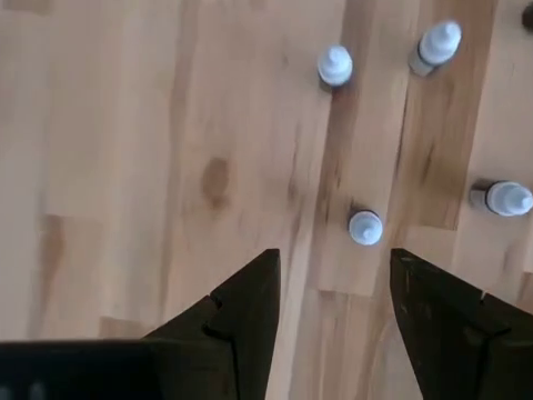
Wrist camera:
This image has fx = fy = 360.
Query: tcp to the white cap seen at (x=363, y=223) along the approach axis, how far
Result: About 8.3 cm along the axis.
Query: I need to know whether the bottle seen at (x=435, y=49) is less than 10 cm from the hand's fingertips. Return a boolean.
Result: false
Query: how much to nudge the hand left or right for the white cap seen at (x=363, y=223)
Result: For the white cap seen at (x=363, y=223): 2.0 cm right.
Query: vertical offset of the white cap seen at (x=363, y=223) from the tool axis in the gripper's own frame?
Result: The TCP, moving up or down in the end effector's frame to center on the white cap seen at (x=363, y=223), needs to go 2.4 cm down.
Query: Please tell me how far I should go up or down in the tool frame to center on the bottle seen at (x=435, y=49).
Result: The gripper's vertical error to the bottle seen at (x=435, y=49), expressed in its own frame, is 6.4 cm up.
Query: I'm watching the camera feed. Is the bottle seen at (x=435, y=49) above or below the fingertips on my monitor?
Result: The bottle seen at (x=435, y=49) appears above the fingertips in the picture.
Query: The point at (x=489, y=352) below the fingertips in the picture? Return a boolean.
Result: True.
